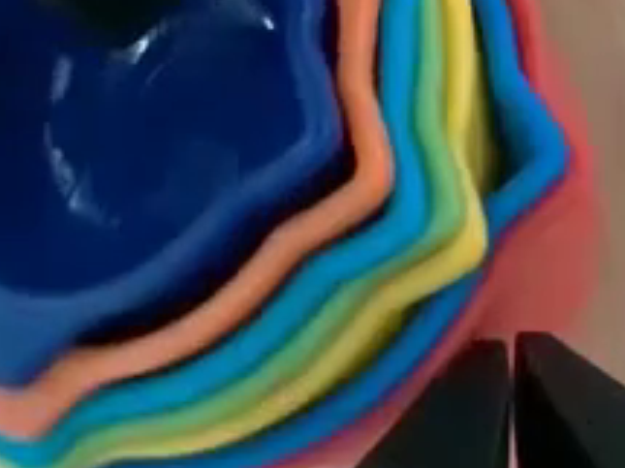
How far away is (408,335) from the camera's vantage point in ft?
0.347

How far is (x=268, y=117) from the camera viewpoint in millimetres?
111

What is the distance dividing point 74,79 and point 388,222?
44 millimetres

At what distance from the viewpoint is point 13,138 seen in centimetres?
11.6

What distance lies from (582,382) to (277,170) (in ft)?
0.130

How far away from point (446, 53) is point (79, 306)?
4.9 centimetres

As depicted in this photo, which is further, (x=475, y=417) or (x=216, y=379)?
(x=216, y=379)

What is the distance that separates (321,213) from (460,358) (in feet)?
0.072

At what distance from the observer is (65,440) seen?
114 millimetres

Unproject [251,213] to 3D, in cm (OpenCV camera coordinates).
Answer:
(-0.6, -0.2, 10.6)

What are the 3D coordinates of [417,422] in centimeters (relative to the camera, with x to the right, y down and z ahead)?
(0.9, 1.6, 8.1)

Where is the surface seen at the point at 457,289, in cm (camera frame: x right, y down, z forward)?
(1.6, 0.6, 10.5)

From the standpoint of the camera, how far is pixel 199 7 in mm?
115

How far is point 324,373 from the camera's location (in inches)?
4.15

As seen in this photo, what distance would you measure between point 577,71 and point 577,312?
0.043m

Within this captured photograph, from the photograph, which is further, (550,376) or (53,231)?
(53,231)

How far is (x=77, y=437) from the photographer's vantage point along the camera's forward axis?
113 millimetres

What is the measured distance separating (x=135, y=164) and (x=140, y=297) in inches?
0.69

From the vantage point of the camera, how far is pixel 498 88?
0.363 feet

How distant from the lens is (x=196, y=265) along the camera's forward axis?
10.5cm
